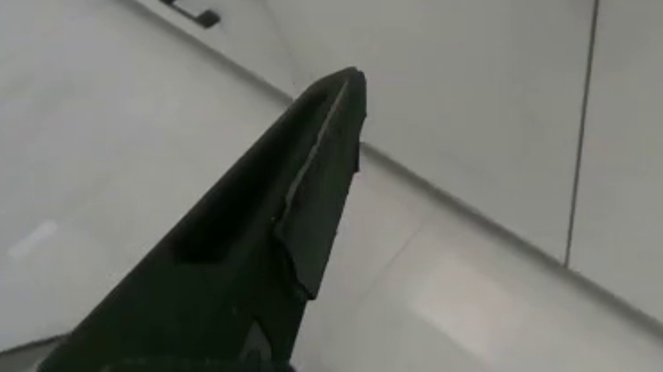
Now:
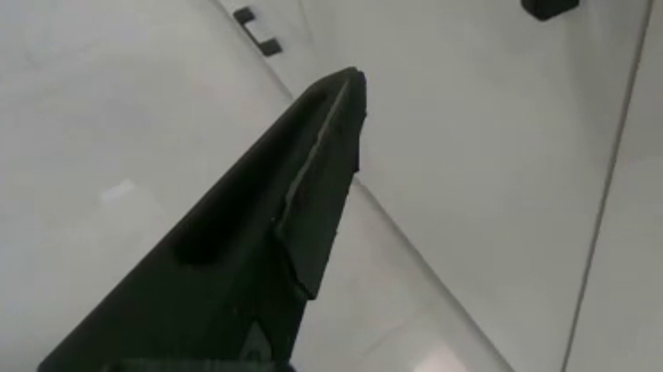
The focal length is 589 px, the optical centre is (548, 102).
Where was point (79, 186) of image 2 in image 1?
[37, 208]
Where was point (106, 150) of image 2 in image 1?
[51, 168]
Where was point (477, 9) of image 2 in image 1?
out of view
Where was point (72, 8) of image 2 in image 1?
out of view
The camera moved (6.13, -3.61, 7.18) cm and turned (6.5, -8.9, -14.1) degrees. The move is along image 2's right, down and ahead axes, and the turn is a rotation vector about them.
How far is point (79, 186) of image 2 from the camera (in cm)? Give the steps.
Same point in image 1: (37, 208)
Lens distortion: small
Without the rotation = (37, 208) rotated by (-6.5, 8.9, 14.1) degrees = (157, 156)
Shift in x = 157 − 79 = 78 px
Pixels from centre = 157 − 548 = -391 px
Depth = (focal length × move right − pixels from centre × move ahead) ÷ shift = (589 × 6.13 − (-391) × 7.18) ÷ 78 = (3610.57 − (-2807.38)) ÷ 78 = 6417.95 ÷ 78 = 82.3 cm
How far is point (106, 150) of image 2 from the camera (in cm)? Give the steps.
Same point in image 1: (51, 168)
Lens distortion: small
Without the rotation = (51, 168) rotated by (-6.5, 8.9, 14.1) degrees = (179, 124)
Shift in x = 179 − 106 = 73 px
Pixels from centre = 179 − 548 = -369 px
Depth = (focal length × move right − pixels from centre × move ahead) ÷ shift = (589 × 6.13 − (-369) × 7.18) ÷ 73 = (3610.57 − (-2649.42)) ÷ 73 = 6259.99 ÷ 73 = 85.8 cm
